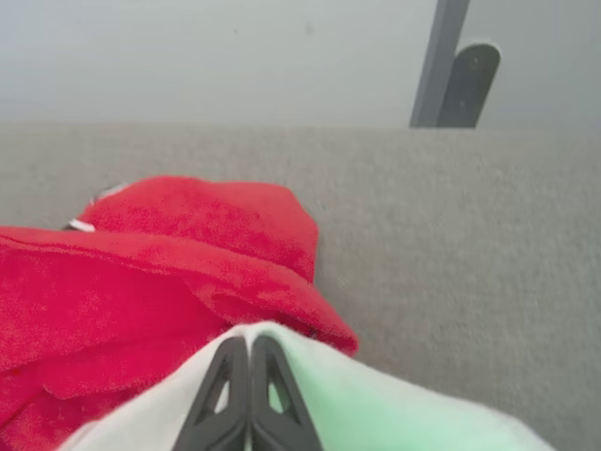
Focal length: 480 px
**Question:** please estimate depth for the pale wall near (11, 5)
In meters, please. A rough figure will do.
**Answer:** 0.40 metres.

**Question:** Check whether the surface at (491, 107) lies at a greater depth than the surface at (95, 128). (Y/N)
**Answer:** Y.

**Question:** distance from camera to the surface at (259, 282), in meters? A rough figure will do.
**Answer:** 0.16 metres.

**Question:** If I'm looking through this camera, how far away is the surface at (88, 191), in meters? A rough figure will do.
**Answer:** 0.27 metres.

